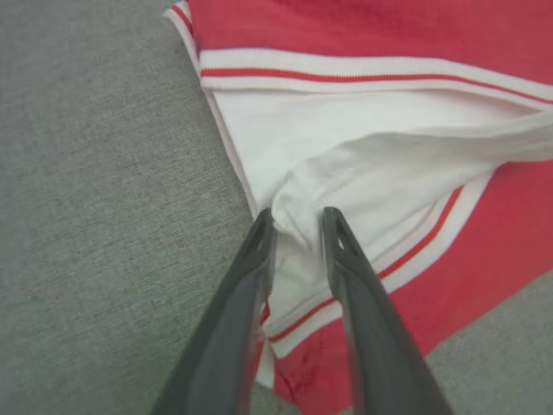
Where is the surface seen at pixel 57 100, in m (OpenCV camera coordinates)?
(-0.103, -0.051, 0.132)

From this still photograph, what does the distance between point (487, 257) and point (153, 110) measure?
0.170m

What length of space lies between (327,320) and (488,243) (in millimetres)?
85

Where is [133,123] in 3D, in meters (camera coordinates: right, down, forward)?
(-0.066, -0.039, 0.130)

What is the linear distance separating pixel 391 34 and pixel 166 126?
0.376 feet

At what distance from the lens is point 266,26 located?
4.76 inches

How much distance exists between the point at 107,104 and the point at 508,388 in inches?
9.13

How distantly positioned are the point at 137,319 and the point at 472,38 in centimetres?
20.3

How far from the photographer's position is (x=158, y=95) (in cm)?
13.3

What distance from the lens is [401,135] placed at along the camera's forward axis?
10.8cm

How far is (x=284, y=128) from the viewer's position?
116mm

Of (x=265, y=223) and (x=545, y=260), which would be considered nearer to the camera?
(x=265, y=223)

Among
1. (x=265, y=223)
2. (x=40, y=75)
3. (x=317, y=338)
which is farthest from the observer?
(x=40, y=75)

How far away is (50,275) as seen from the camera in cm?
12.0

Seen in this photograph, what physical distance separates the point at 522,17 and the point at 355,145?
0.435 ft

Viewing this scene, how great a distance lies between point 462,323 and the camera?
125 millimetres

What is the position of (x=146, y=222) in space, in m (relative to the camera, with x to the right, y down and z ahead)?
(-0.056, 0.007, 0.124)

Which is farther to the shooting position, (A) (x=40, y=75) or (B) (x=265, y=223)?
(A) (x=40, y=75)

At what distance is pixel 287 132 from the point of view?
0.379ft

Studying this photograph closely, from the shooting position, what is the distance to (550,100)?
0.389 ft

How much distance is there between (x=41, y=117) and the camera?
0.428 feet

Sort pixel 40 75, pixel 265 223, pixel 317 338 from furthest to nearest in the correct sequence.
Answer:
1. pixel 40 75
2. pixel 317 338
3. pixel 265 223
